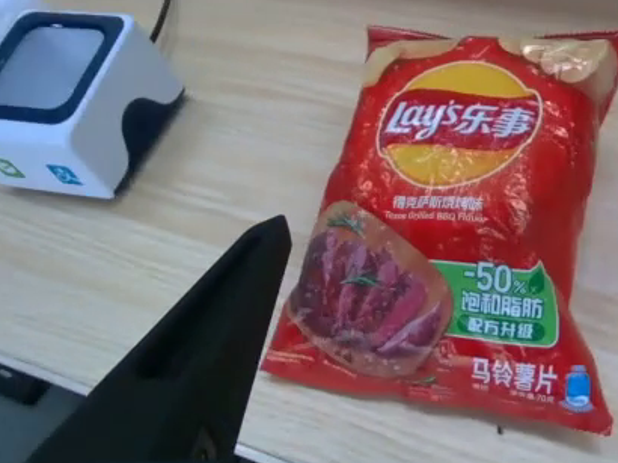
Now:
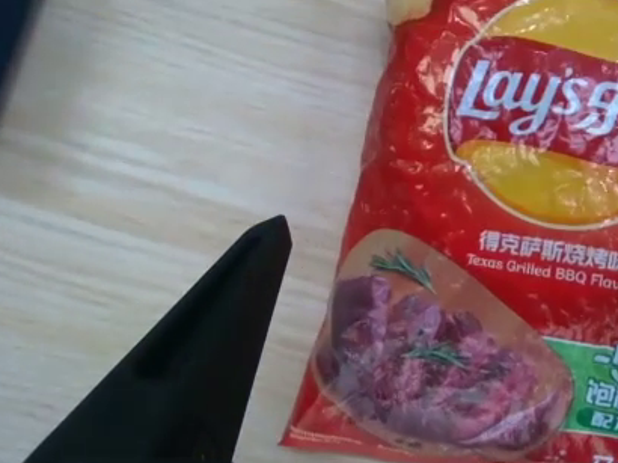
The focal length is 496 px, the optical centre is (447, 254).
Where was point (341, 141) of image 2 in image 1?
hidden
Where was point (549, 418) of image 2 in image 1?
[437, 324]
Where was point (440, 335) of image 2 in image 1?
[365, 266]
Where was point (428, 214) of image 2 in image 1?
[364, 190]
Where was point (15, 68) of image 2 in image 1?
[152, 150]
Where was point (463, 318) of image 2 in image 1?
[380, 253]
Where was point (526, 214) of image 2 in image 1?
[421, 183]
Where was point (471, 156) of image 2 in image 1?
[391, 153]
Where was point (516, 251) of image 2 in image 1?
[414, 206]
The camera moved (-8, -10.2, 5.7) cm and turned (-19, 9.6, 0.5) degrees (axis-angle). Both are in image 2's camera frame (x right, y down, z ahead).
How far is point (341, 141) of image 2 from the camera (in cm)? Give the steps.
Same point in image 1: hidden, so can't triangulate
Estimated depth ≈ 23.8 cm
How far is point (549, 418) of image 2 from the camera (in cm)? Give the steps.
Same point in image 1: (437, 324)
Lens distortion: small
Corrected for the turn = (437, 324) rotated by (19, -9.6, -0.5) degrees = (351, 158)
Disparity in y = 158 − 418 = -260 px
Pixels from centre = 158 − 254 = -96 px
Depth = (focal length × move down − pixels from centre × move ahead) ÷ disparity = (496 × (-10.2) − (-96) × 5.7) ÷ (-260) = (-5059.2 − (-547.2)) ÷ (-260) = -4512 ÷ (-260) = 17.4 cm
